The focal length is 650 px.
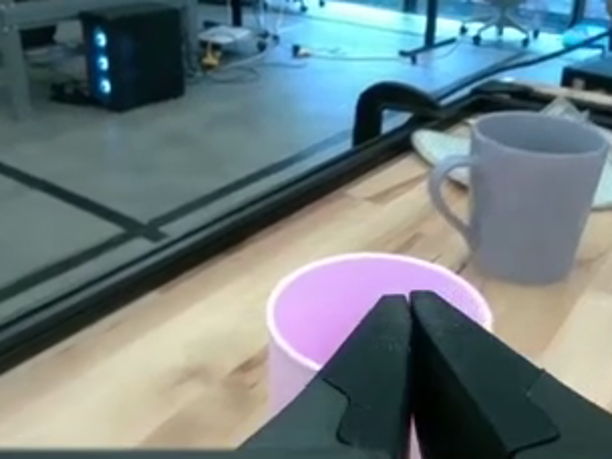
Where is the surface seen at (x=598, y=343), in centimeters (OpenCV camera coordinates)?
(17.5, 6.8, 38.1)

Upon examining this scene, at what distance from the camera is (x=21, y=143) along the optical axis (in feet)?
9.578

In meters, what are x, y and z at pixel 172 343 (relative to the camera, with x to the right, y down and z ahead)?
(-0.076, 0.065, 0.383)

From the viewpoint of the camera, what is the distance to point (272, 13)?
5.330m

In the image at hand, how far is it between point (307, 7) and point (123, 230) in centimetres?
377.2

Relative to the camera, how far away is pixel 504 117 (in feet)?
1.494

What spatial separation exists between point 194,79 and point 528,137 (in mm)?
3545

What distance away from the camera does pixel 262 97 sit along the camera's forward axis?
355.4 cm

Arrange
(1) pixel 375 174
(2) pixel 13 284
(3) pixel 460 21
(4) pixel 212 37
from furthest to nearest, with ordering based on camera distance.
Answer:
1. (3) pixel 460 21
2. (4) pixel 212 37
3. (2) pixel 13 284
4. (1) pixel 375 174

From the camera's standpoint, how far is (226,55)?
163.62 inches

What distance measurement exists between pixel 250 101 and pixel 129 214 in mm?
1345

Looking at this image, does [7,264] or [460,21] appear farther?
[460,21]

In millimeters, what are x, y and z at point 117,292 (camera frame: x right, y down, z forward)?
(-116, 39, 415)

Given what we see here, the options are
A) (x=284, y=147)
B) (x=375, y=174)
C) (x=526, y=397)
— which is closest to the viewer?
(x=526, y=397)

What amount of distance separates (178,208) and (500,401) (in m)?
2.354

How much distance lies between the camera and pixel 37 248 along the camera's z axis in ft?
6.954

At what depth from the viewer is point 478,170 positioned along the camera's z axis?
417mm

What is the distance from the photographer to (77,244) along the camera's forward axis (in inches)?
84.50

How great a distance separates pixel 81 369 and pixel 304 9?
5.404 meters

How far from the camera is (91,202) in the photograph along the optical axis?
2.415 meters

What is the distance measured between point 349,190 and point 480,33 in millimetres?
4457

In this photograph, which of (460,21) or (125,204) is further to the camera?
(460,21)
